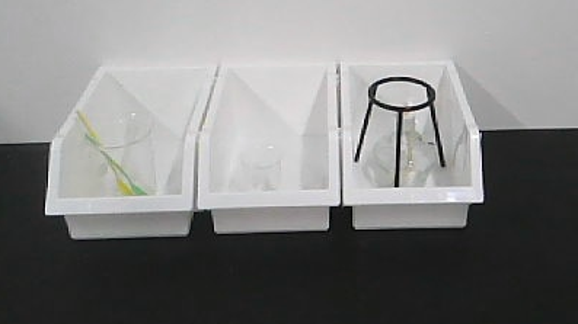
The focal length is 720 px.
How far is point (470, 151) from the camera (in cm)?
80.0
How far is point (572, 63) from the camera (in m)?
0.976
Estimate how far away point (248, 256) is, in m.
0.788
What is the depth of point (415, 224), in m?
0.811
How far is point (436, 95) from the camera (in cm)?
95.9
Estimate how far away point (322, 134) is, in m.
0.992
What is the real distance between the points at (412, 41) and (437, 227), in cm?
25.9
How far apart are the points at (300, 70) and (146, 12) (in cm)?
21.3
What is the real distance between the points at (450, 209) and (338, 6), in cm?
30.1
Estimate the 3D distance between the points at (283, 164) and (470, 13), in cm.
31.4
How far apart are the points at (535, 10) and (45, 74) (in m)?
0.657
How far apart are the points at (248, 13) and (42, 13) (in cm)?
26.5
